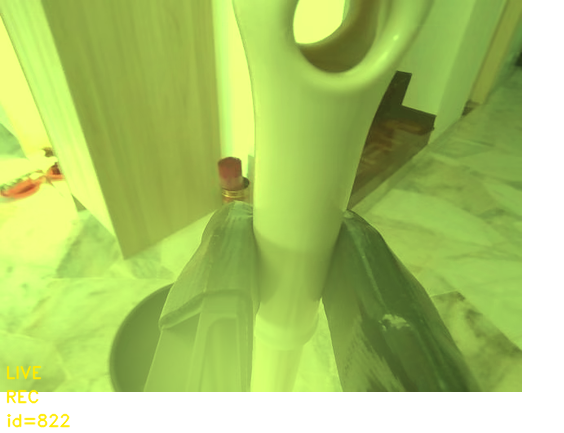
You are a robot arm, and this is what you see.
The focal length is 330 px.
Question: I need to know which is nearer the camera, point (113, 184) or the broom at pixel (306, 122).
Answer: the broom at pixel (306, 122)

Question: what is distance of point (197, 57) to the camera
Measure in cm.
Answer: ~103.3 centimetres

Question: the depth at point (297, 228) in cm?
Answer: ~7.1 centimetres

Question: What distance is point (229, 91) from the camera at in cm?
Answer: ~110.2 centimetres

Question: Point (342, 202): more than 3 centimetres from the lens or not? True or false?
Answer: true

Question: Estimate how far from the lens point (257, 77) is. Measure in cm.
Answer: ~6.0 centimetres

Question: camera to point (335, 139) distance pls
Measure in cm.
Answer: ~6.1 centimetres

